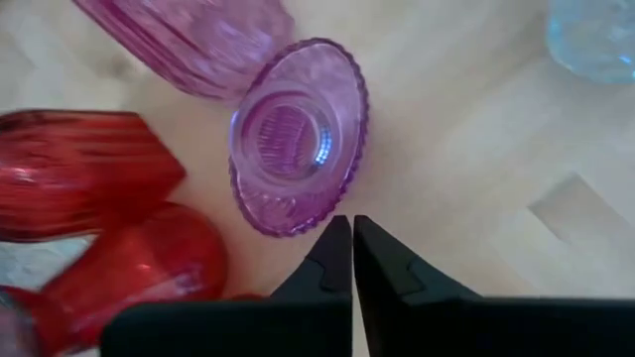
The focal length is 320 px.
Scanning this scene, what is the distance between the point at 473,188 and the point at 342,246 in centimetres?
10.8

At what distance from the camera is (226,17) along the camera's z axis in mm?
133

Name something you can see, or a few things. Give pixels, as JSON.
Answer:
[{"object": "pink vase", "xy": [296, 139]}]

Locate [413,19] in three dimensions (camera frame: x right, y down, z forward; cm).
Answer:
(5.0, -8.2, 16.3)

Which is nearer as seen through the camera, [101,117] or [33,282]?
[101,117]

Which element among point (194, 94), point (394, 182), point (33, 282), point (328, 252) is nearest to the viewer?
point (328, 252)

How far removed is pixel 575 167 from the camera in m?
0.148

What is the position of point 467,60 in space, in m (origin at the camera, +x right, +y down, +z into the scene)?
(0.076, -0.059, 0.160)

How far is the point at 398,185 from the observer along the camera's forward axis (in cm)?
16.8

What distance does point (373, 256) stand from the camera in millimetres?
74

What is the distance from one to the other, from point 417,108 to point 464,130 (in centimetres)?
2.6

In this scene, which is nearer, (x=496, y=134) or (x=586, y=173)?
(x=496, y=134)

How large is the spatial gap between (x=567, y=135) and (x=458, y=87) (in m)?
0.054

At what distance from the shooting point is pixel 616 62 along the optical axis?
14.7 cm

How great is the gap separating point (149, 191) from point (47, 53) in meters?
0.146

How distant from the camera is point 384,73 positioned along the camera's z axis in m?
0.167

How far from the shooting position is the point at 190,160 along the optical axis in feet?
0.621

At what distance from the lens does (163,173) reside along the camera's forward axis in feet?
0.583
